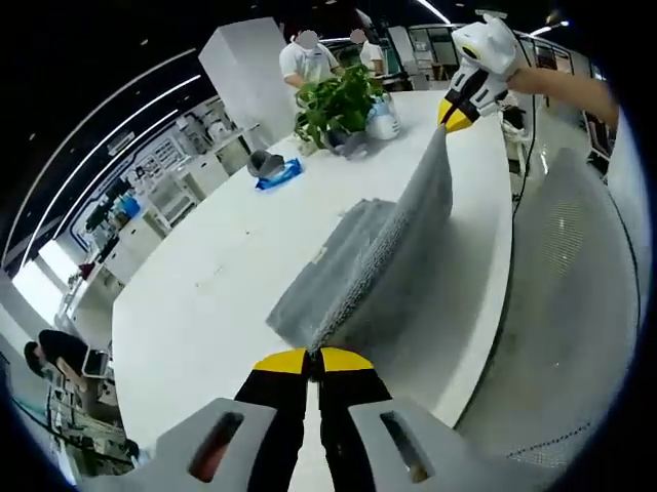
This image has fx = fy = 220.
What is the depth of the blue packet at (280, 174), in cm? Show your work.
Actual size ≈ 17.5 cm
Endpoints: (257, 189), (300, 163)
Size in the image = √((300 - 257)² + (189 - 163)²) = 50 px
Distance = focal length × actual size / size in the image = 220 × 17.5 / 50 = 77.0 cm
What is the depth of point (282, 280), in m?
0.41
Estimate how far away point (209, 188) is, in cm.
243.8
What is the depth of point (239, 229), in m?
0.61
